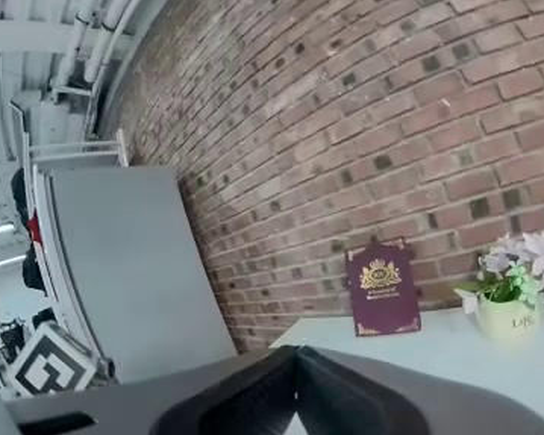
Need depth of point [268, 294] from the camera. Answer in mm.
About 852mm.

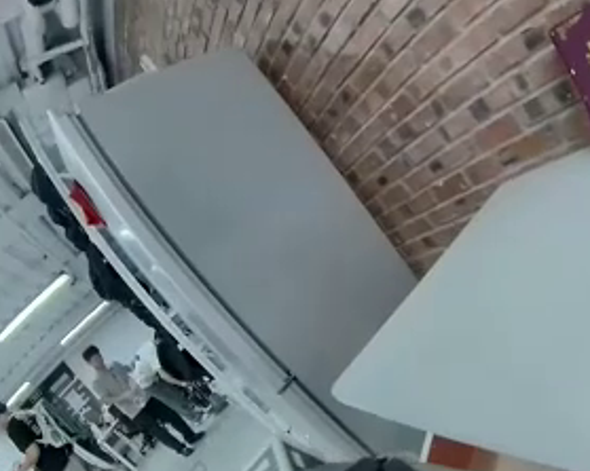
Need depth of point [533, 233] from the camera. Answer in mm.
About 336mm.

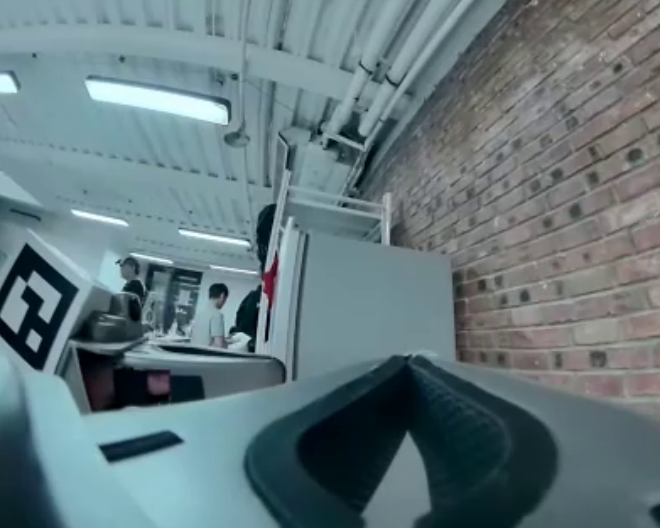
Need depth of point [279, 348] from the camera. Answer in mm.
About 633mm.

